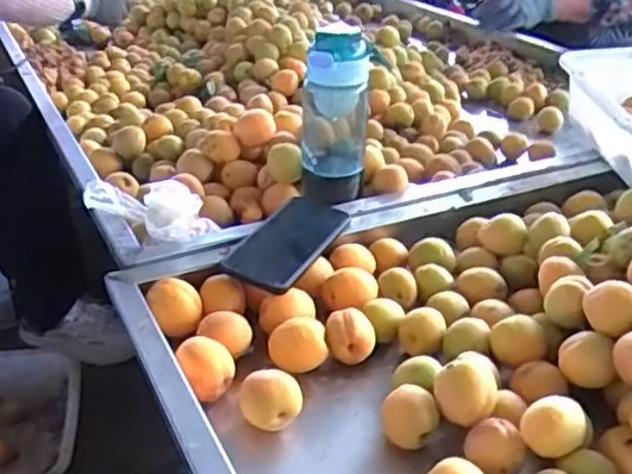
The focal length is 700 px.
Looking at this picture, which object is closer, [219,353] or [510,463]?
[510,463]

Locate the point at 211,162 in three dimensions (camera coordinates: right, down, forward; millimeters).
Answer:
(-140, -99, 930)

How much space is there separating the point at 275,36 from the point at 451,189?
56.0 centimetres

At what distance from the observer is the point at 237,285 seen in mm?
693

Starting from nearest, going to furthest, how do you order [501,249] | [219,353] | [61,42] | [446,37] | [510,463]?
1. [510,463]
2. [219,353]
3. [501,249]
4. [61,42]
5. [446,37]

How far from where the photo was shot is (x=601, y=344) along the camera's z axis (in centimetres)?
60.2

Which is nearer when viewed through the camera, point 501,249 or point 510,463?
point 510,463

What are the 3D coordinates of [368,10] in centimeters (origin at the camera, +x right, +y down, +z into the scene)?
(14.9, -65.3, 204.5)

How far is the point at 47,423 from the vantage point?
1.162m

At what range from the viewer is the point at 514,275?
78.6 centimetres

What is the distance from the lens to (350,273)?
72.5 cm

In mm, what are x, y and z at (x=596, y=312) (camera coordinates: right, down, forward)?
(240, 65, 612)

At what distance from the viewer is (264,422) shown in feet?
1.914

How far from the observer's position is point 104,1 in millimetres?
1548

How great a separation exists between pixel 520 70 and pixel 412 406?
109.2 centimetres

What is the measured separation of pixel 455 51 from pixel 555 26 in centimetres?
23.0

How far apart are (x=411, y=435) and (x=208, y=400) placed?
0.175 m

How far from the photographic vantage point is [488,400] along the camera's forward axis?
0.558 metres

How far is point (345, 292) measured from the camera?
71.7cm

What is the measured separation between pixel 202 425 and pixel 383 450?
156 mm

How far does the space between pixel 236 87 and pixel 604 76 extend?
577 millimetres

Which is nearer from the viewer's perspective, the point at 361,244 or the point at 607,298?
the point at 607,298

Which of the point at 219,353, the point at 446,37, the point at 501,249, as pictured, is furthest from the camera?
the point at 446,37
